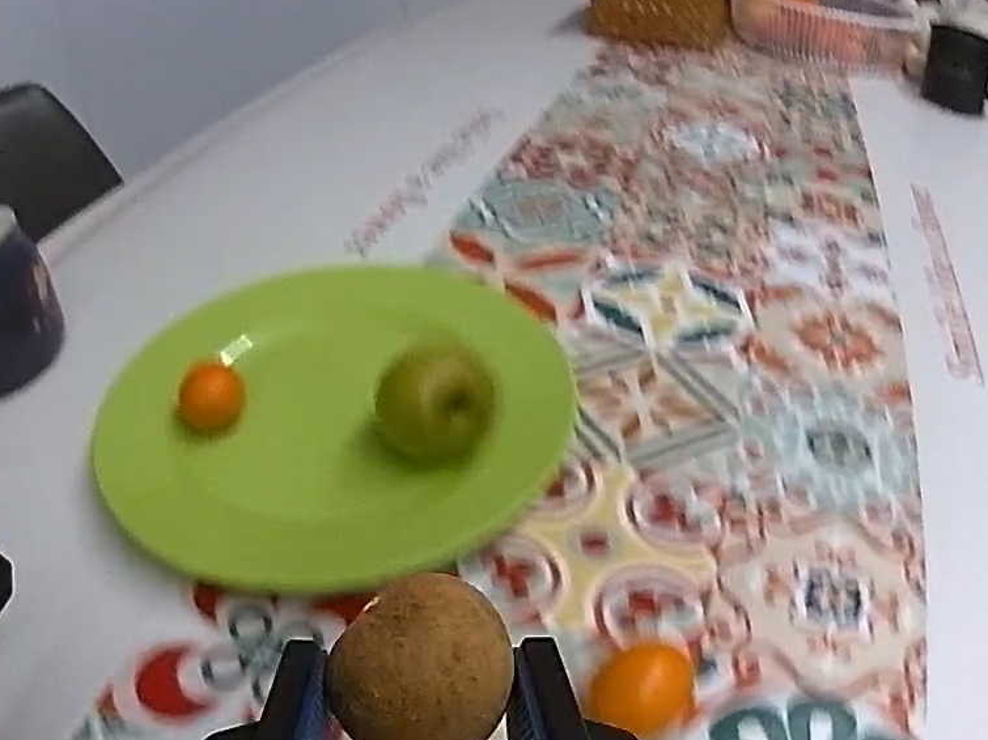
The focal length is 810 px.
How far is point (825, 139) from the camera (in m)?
0.620
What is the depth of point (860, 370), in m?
0.381
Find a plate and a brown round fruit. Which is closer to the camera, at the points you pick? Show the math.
Plate: pixel (278, 515), depth ≈ 32.7 cm
Brown round fruit: pixel (422, 688), depth ≈ 10.5 cm
Comparison: 10.5 < 32.7
Closer to the camera: brown round fruit
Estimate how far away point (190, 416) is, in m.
0.356
